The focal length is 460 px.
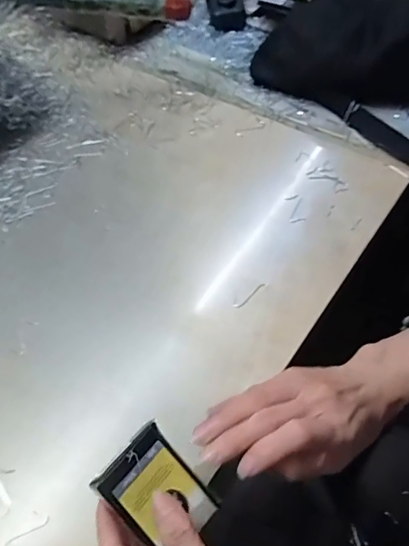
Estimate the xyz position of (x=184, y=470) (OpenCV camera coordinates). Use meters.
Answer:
(-0.013, 0.132, 0.292)

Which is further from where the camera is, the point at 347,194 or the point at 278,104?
the point at 278,104

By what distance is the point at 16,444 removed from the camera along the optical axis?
14.74 inches

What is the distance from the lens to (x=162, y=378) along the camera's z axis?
0.396 meters

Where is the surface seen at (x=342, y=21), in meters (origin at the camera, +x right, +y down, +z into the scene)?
(0.148, -0.263, 0.523)

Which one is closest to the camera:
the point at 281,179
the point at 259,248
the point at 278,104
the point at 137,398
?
the point at 137,398

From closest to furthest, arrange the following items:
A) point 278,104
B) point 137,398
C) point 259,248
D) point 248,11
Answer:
point 137,398
point 259,248
point 278,104
point 248,11

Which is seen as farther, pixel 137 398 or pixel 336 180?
pixel 336 180

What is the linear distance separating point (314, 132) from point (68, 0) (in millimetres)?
294

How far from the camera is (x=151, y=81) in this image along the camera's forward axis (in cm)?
62.1

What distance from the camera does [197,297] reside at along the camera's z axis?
1.426 feet

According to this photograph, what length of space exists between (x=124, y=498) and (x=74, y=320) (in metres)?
0.210

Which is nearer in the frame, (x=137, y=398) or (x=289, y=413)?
(x=289, y=413)

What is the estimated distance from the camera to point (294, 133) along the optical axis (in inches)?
21.55

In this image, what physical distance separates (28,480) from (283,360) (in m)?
0.230

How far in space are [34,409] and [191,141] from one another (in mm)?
335

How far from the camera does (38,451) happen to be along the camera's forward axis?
36.9 centimetres

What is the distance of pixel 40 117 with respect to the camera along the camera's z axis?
0.608m

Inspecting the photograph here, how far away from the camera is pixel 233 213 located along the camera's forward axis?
48.9 centimetres

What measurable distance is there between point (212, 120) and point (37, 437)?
0.397 metres

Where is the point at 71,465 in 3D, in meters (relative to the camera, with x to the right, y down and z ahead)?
(-0.107, 0.157, 0.359)

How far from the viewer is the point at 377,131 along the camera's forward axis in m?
0.519

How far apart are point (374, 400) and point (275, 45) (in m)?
0.418
